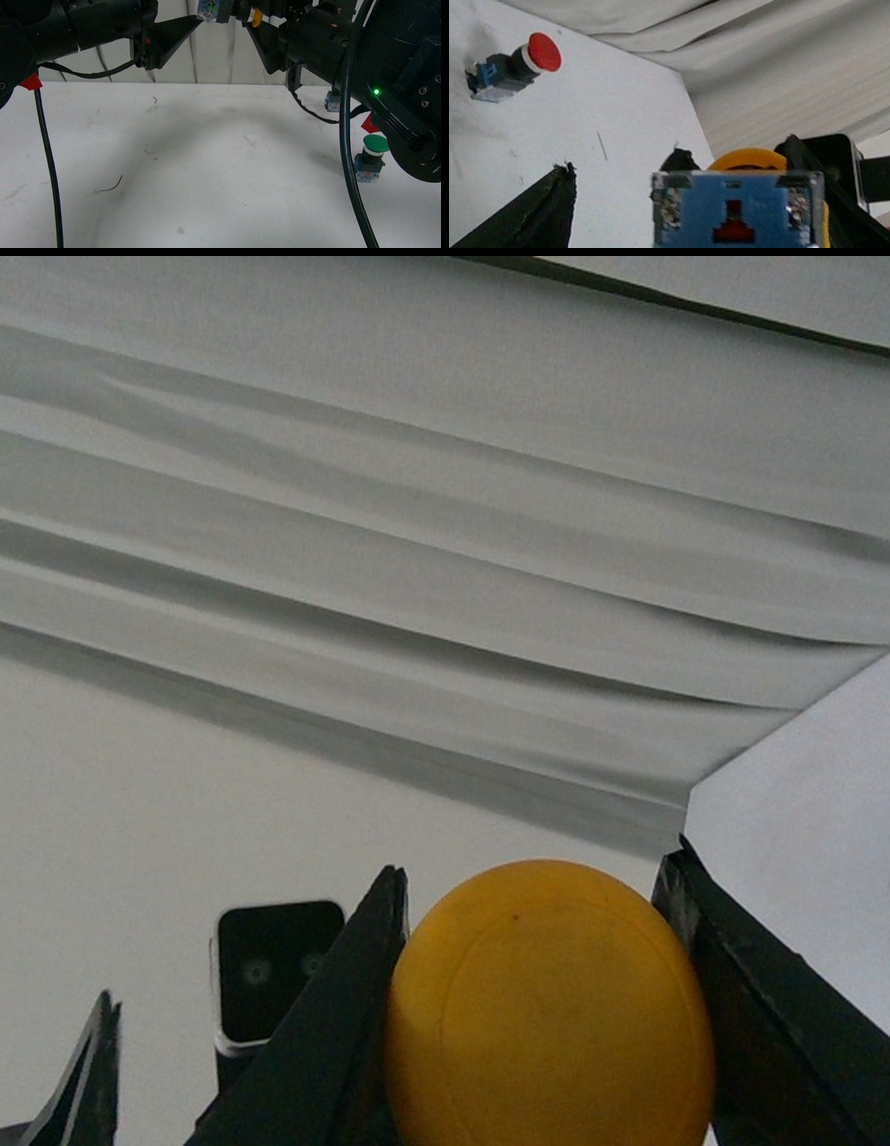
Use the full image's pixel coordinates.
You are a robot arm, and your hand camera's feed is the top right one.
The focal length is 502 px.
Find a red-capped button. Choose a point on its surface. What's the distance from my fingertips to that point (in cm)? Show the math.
Where the fingertips would meet: pixel (777, 171), depth ≈ 10.2 cm
Red-capped button: pixel (519, 60), depth ≈ 42.9 cm
Forward = object depth - fingertip depth = 42.9 - 10.2 = 32.7 cm
Right of the fingertips ≈ -19.3 cm
Down from the fingertips ≈ -2.6 cm
Distance = √(forward² + right² + down²) = √(32.7² + (-19.3)² + (-2.6)²) = 38.1 cm
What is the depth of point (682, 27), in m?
0.727
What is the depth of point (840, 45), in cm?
95.8
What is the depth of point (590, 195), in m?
0.539
